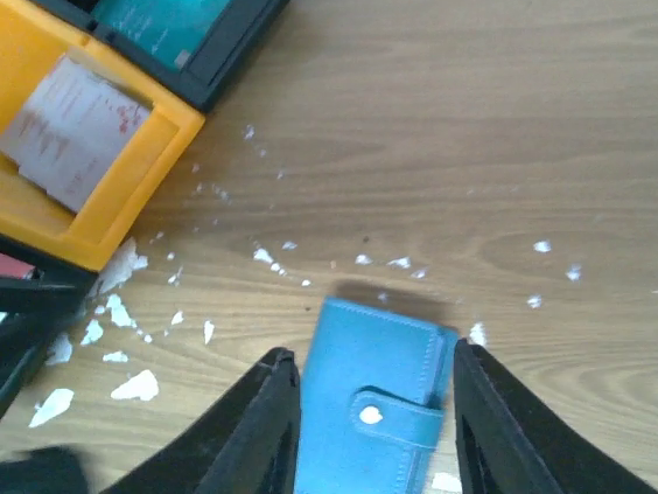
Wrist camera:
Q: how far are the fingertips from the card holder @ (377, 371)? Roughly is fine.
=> About 16 cm from the card holder @ (377, 371).
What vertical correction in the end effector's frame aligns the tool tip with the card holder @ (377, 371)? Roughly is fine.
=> Move the gripper 11 cm down.
